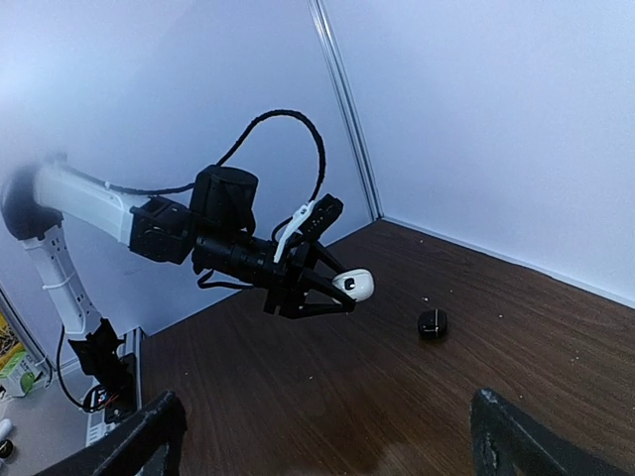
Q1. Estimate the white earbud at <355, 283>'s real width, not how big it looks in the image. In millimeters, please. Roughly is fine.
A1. 42

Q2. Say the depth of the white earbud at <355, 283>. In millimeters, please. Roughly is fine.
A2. 399

